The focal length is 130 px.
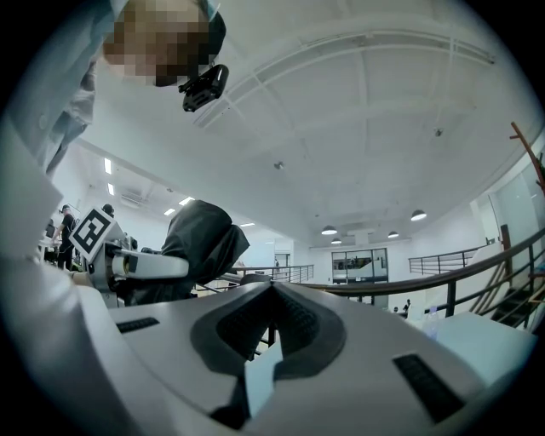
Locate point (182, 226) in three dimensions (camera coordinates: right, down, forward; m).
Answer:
(-0.131, 0.013, 0.160)

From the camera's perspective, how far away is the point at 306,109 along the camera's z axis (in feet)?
6.078

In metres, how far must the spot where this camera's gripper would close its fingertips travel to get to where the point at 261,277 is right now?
0.961

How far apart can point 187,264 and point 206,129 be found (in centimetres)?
293.0

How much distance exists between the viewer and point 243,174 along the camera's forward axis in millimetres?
2949

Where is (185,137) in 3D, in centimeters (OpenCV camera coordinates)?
(-156.9, -142.3, 176.6)

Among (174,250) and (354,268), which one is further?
(354,268)

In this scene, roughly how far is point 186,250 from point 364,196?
527.3 cm

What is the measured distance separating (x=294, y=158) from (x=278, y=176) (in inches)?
31.82

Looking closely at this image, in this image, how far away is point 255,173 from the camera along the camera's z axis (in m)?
3.279

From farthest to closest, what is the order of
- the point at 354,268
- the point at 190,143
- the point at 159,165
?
the point at 354,268 > the point at 190,143 > the point at 159,165

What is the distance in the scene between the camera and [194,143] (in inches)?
76.13

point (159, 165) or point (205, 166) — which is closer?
point (159, 165)

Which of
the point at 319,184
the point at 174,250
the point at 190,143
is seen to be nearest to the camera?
the point at 174,250

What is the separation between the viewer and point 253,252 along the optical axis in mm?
6084

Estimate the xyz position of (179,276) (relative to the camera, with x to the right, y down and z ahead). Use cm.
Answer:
(-10.5, 6.4, 11.5)

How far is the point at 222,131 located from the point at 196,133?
57.0cm

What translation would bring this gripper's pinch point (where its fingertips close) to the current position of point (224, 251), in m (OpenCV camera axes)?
(-0.067, -0.003, 0.074)

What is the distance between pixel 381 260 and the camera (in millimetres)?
5641

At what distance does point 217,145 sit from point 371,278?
8840 millimetres

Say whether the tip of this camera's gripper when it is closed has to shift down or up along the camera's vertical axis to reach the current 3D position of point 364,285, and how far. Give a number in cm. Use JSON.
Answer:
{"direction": "down", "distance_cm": 40.0}

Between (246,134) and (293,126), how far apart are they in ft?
3.252

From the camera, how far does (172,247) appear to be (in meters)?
0.140

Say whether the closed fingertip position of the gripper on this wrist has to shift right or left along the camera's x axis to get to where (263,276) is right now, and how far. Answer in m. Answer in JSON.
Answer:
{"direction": "left", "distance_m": 0.078}

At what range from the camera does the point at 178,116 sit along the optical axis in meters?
1.580

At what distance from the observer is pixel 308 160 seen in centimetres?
303.7

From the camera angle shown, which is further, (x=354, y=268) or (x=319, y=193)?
(x=354, y=268)
